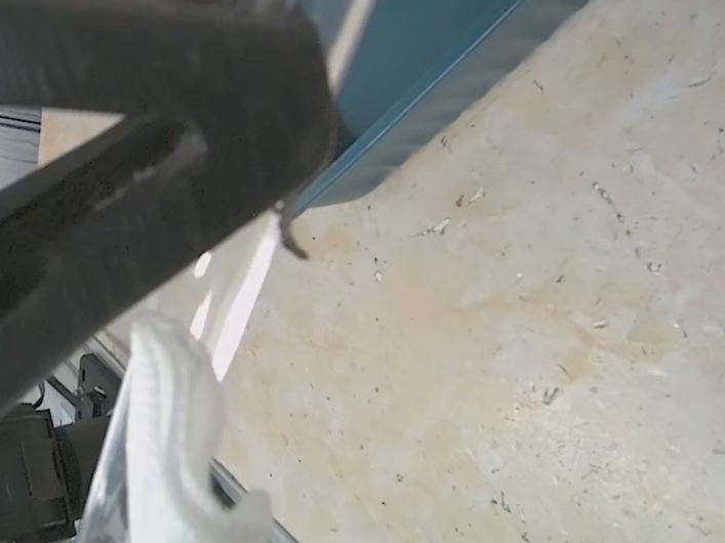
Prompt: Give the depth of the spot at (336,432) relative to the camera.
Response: 0.380 metres

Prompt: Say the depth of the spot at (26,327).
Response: 0.069 metres

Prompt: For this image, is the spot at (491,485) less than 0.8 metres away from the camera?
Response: yes

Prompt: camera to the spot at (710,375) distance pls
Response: 0.267 metres

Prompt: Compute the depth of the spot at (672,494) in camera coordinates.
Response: 0.279 metres

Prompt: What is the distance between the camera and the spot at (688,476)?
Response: 0.275 metres

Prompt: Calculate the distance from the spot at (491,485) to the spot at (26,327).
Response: 0.279 metres

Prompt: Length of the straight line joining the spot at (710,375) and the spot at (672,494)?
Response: 0.041 metres

